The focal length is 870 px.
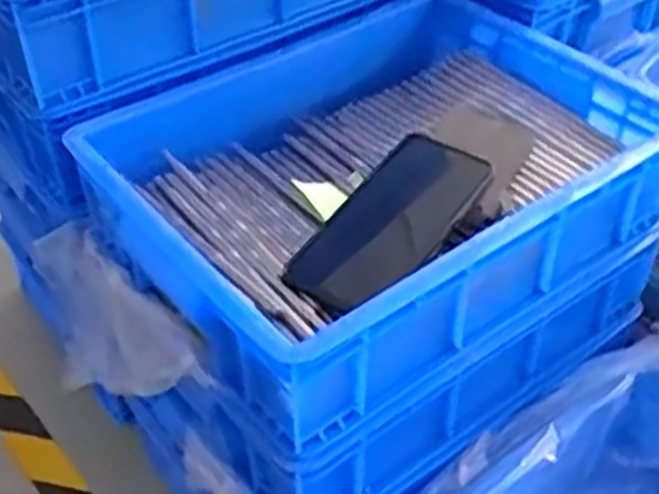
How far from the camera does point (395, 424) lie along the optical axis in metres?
0.628

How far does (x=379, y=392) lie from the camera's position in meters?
0.595

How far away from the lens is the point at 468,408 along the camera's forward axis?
0.696m

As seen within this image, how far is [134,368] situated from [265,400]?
159 mm

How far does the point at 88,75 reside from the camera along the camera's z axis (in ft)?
2.317

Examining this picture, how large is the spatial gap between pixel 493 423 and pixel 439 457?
0.060m

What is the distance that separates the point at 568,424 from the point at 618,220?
17.0 cm

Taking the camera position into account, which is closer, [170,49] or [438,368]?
[438,368]

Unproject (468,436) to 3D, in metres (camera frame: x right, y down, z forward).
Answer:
(0.112, 0.153, 0.709)

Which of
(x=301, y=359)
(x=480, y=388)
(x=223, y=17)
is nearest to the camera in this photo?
(x=301, y=359)

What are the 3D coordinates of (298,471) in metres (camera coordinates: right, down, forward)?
(-0.020, 0.149, 0.580)

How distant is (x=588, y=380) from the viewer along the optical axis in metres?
0.737

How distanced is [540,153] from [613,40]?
1.091ft

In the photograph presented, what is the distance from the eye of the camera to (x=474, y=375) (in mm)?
668

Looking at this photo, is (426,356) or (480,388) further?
(480,388)

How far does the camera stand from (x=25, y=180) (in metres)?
0.867

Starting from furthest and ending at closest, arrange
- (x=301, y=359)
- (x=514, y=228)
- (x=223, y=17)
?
(x=223, y=17)
(x=514, y=228)
(x=301, y=359)

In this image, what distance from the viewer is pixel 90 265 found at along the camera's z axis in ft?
2.395

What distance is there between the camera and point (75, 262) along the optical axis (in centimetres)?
74.0

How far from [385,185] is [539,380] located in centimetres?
23.3

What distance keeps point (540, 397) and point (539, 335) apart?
0.070m

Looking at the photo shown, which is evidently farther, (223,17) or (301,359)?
(223,17)

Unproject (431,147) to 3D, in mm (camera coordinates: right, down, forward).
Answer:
(75, -74, 647)
